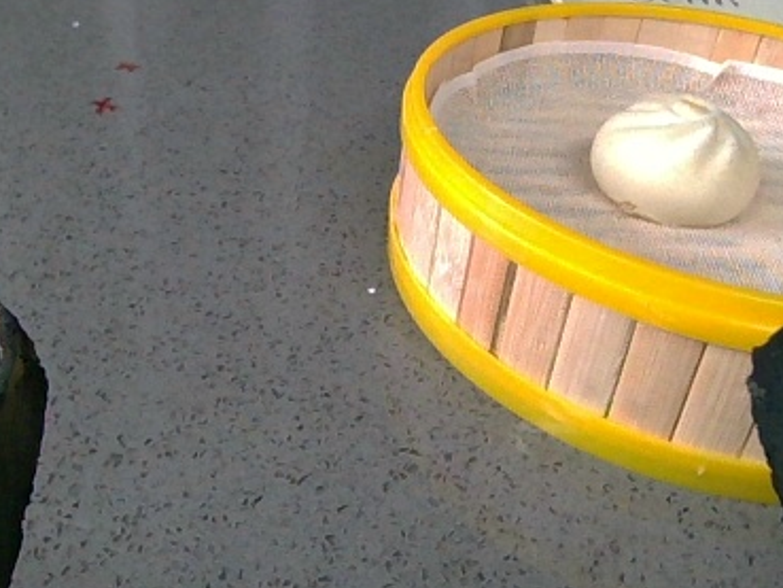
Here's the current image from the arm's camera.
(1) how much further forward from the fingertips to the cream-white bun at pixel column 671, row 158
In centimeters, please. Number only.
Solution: 18.4
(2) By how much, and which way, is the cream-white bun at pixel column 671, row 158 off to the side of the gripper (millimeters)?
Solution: 116 to the right
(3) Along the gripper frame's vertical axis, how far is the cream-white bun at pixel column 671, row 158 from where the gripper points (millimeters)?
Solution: 68 down
